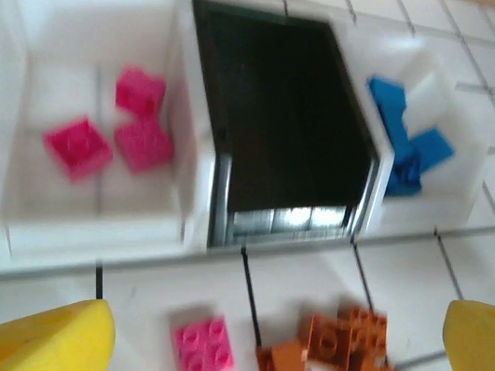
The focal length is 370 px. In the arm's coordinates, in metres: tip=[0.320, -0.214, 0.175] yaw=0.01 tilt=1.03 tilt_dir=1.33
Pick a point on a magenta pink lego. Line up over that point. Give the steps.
Magenta pink lego: pixel (202, 344)
Spot straight below the gripper: (171, 361)
Error right in the picture ≈ 0.014 m
Error up in the picture ≈ 0.009 m
Picture right, in the arm's axes = (cos(yaw), sin(yaw)) = (cos(0.01), sin(0.01)) = (1.000, 0.010)
Picture up, in the arm's axes = (-sin(yaw), cos(yaw)) = (-0.010, 1.000)
Move = error right × picture right + error up × picture up = 0.014 × (1.000, 0.010) + 0.009 × (-0.010, 1.000) = (0.014, 0.009) m
New position = tip + move = (0.320, -0.214) + (0.014, 0.009) = (0.334, -0.205) m
Distance to move = √(0.014² + 0.009²) = 0.017 m
Already lined up (within 0.02 m)? 0.017 < 0.02, so yes
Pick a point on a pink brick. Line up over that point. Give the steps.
Pink brick: pixel (146, 148)
Spot straight below the gripper: (171, 361)
Error right in the picture ≈ -0.040 m
Error up in the picture ≈ 0.134 m
Picture right, in the arm's axes = (cos(yaw), sin(yaw)) = (cos(0.01), sin(0.01)) = (1.000, 0.010)
Picture up, in the arm's axes = (-sin(yaw), cos(yaw)) = (-0.010, 1.000)
Move = error right × picture right + error up × picture up = -0.040 × (1.000, 0.010) + 0.134 × (-0.010, 1.000) = (-0.041, 0.134) m
New position = tip + move = (0.320, -0.214) + (-0.041, 0.134) = (0.279, -0.080) m
Distance to move = √((-0.041)² + 0.134²) = 0.140 m
Already lined up (within 0.02 m)? 0.140 ≥ 0.02, so no
